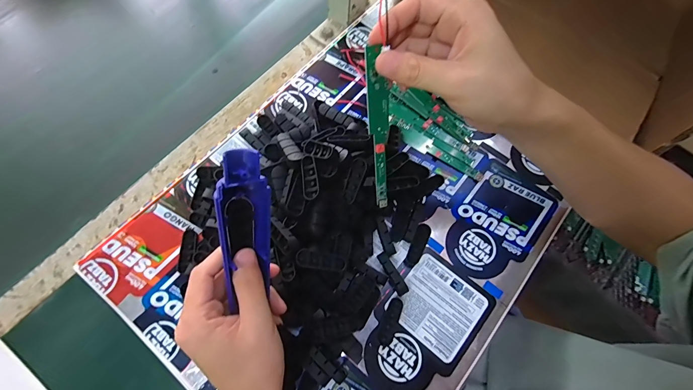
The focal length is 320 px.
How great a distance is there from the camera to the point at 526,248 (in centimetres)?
36.2

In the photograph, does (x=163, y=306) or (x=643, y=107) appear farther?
(x=643, y=107)

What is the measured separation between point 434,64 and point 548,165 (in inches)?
5.71

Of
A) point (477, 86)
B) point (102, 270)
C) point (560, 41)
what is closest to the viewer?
point (477, 86)

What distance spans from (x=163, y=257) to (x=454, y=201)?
334 millimetres

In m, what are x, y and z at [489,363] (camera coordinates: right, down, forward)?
(0.201, 0.237, 0.452)

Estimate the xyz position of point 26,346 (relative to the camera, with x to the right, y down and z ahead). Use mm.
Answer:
(-324, 153, 325)

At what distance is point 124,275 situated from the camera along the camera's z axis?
1.106 ft

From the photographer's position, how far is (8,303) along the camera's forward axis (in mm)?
335

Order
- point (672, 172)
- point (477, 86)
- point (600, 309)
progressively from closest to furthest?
1. point (477, 86)
2. point (672, 172)
3. point (600, 309)

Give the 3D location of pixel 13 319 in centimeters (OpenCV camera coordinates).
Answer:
(-34.6, 12.9, 33.3)

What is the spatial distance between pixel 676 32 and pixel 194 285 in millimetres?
785

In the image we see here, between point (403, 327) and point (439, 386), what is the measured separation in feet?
0.20

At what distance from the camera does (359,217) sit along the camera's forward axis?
34.2 cm

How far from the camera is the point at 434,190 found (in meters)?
0.38

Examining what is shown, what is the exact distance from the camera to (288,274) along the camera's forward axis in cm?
30.9

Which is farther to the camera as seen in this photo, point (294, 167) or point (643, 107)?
point (643, 107)

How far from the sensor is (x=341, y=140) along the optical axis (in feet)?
1.18

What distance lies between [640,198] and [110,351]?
20.34 inches

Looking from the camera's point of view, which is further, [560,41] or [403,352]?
[560,41]

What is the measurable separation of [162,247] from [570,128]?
40.2cm

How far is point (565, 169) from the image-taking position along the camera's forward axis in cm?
28.1

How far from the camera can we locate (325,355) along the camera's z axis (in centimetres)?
31.0
